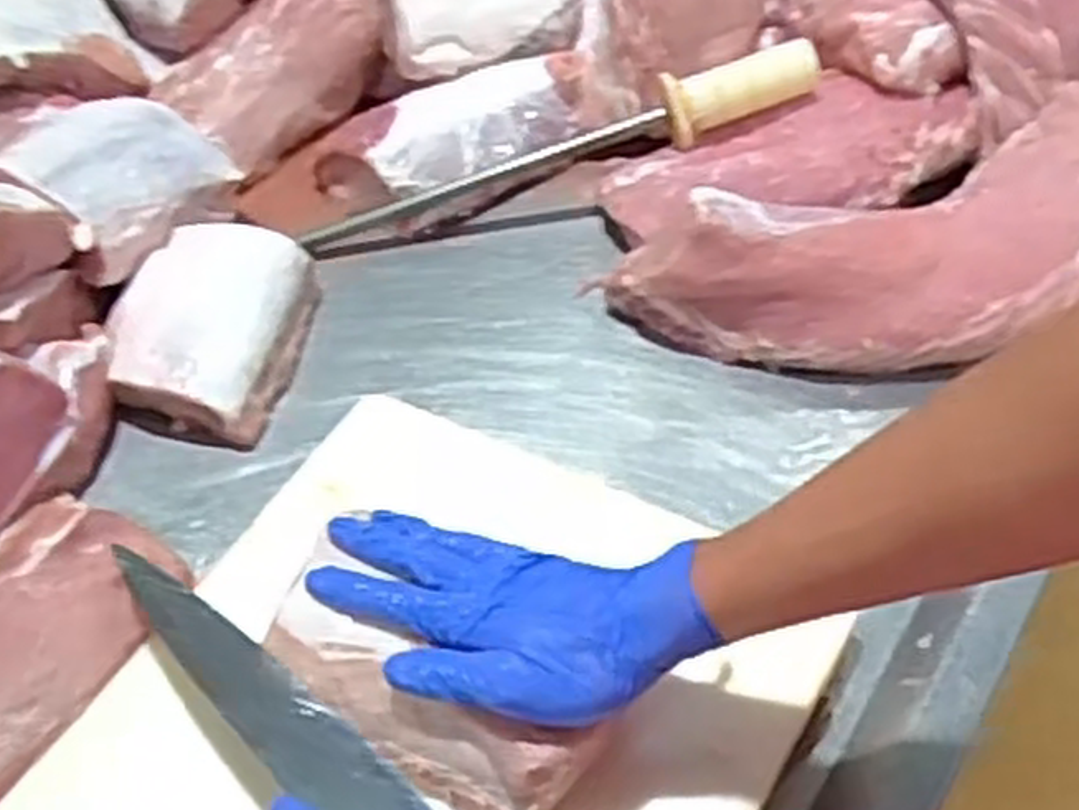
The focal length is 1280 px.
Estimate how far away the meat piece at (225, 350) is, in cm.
79.8
